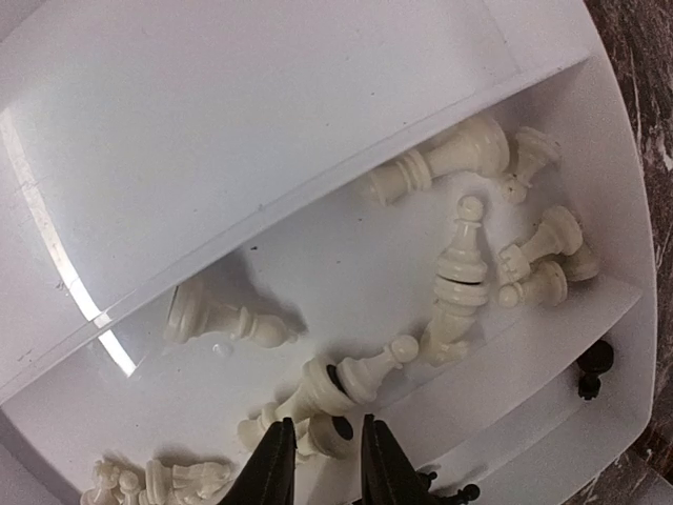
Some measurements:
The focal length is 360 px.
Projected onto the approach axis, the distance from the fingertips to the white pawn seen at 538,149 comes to 3.5 cm.
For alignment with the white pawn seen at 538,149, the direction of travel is right.
